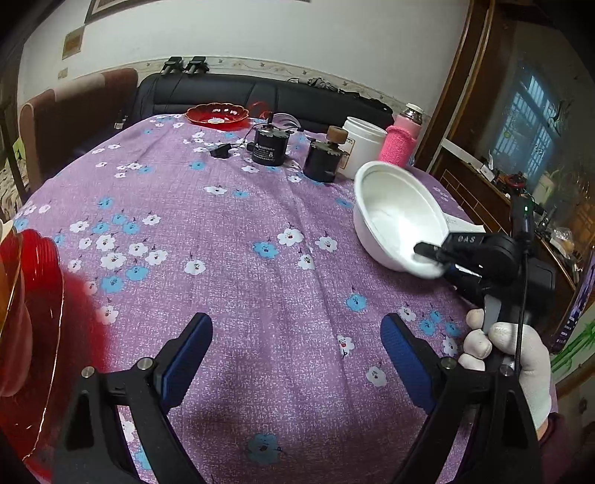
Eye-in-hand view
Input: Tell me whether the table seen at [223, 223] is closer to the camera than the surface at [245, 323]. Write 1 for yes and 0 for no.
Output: 0
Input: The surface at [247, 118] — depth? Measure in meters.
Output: 0.497 m.
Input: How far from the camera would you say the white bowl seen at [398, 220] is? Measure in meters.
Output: 0.299 m.
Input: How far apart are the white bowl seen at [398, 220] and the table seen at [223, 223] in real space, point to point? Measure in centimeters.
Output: 23.1 cm.
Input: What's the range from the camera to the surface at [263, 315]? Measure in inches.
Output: 6.7 in.
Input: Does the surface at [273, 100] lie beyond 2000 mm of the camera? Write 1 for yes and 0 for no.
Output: 0
